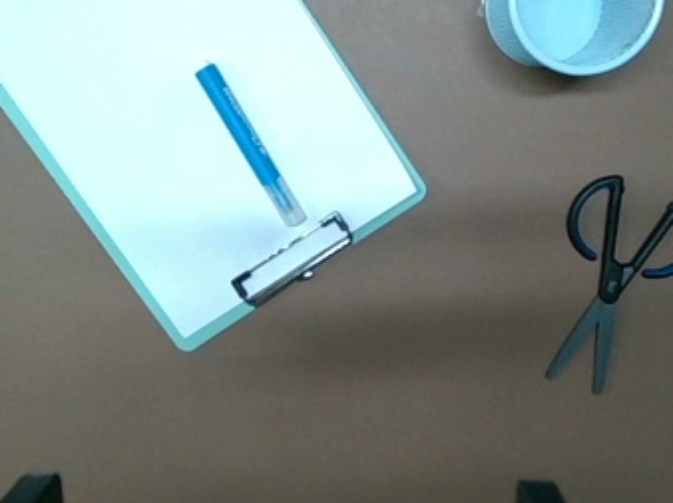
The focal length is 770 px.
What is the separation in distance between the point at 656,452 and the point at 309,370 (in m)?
0.27

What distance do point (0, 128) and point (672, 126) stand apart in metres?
0.48

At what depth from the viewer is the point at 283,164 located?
555 mm

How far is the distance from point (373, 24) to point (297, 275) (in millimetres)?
187

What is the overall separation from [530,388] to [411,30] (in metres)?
0.28

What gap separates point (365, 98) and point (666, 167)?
0.726ft

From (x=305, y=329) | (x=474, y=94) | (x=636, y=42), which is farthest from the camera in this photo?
(x=305, y=329)

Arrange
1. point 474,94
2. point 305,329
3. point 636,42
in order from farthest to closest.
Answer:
point 305,329
point 474,94
point 636,42

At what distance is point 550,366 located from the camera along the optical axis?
22.82 inches

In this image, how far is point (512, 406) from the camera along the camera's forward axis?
0.59 meters

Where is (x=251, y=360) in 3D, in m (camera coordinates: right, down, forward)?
(-0.064, 0.083, 0.590)

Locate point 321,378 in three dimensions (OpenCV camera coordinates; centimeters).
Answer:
(-1.1, 9.6, 59.0)

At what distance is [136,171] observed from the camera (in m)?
0.56

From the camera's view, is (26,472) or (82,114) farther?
(26,472)

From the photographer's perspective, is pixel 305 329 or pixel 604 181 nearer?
pixel 604 181

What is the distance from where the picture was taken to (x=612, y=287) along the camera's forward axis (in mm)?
562

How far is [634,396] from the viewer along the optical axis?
58.3cm

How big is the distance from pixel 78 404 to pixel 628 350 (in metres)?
0.42

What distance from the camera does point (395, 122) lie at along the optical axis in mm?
548

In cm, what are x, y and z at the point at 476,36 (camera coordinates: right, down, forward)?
(9.8, -15.1, 53.2)

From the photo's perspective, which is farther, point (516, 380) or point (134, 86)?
point (516, 380)

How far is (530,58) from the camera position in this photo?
462 mm

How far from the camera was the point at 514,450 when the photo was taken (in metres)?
0.60
